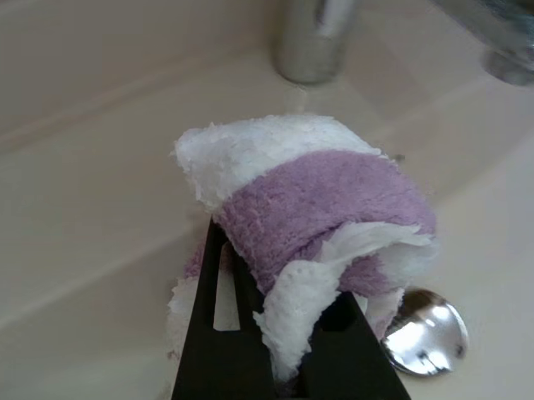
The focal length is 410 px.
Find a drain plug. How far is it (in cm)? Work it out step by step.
Pixel: (425, 333)
Opposite edges: (410, 374), (446, 299)
Size in the image = √((446 - 410)² + (374 - 299)²) = 83 px
Real size ≈ 6.6 cm
Depth = focal length · real size / size in the image = 410 · 6.6 / 83 = 32.6 cm
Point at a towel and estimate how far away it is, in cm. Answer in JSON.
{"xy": [312, 201], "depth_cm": 8.6}
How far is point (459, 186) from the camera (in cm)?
36.3
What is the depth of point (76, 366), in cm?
27.6
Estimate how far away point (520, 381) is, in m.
0.299
